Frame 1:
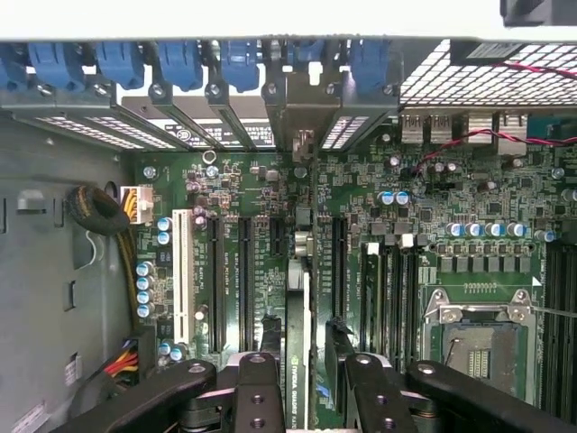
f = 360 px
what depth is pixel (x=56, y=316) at 170 mm
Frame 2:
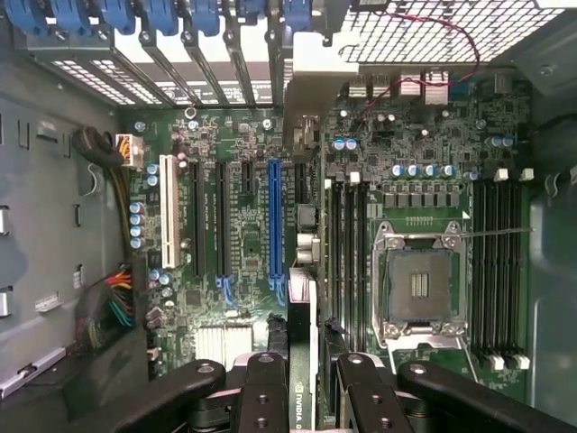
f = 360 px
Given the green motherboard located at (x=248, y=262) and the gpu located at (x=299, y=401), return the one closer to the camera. the gpu
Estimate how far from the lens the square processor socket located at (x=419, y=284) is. 286 mm
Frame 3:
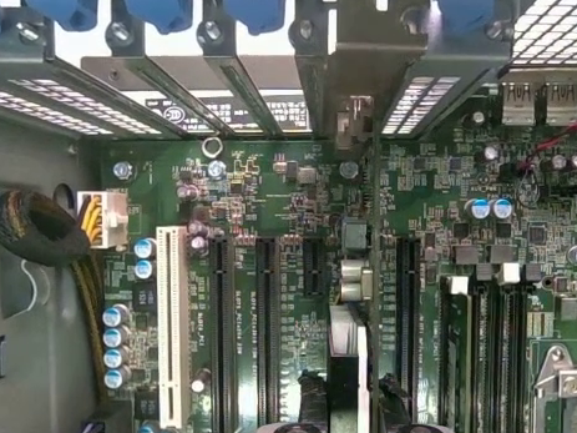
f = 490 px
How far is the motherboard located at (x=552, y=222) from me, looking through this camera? 207 mm
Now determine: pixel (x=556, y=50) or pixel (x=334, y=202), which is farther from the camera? pixel (x=334, y=202)
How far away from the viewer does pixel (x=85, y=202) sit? 202 mm
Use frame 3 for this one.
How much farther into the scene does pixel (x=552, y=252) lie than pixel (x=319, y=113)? 33 mm
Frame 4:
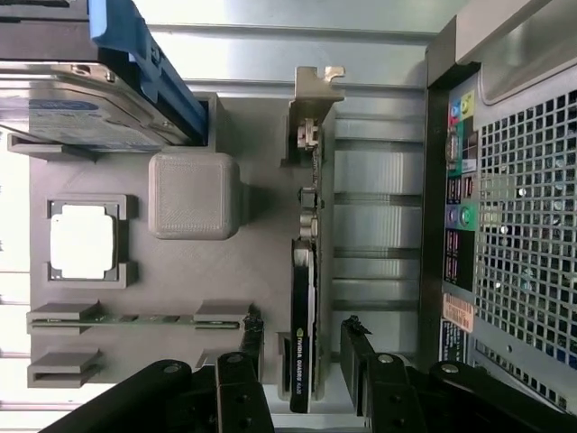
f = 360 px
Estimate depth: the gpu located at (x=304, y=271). 181 mm
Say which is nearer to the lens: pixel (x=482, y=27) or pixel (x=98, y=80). pixel (x=98, y=80)
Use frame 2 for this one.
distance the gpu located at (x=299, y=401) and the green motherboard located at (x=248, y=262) 162 mm
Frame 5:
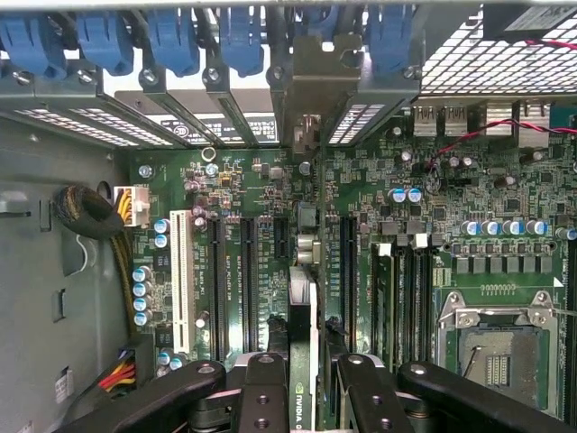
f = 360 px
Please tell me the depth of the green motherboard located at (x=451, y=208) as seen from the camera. 221 mm
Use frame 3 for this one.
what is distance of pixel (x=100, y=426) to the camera 204 mm
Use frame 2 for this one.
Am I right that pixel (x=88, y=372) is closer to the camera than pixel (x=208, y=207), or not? yes
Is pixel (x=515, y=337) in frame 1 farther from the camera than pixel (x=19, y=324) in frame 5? yes
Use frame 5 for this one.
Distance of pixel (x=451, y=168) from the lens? 215 mm
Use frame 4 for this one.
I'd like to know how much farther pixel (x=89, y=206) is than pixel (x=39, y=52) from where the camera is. 136 mm
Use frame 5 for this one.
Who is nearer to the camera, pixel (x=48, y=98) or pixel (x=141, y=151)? pixel (x=48, y=98)
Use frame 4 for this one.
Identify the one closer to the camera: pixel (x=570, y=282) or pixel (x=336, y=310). pixel (x=570, y=282)
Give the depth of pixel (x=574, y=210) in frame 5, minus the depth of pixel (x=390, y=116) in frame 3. 53 mm
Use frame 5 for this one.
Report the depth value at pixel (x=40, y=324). 154 mm
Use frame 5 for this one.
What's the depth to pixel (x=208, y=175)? 222 mm
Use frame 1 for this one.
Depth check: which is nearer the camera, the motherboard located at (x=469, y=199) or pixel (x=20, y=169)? pixel (x=20, y=169)
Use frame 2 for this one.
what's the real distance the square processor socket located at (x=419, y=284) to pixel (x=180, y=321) 195 mm
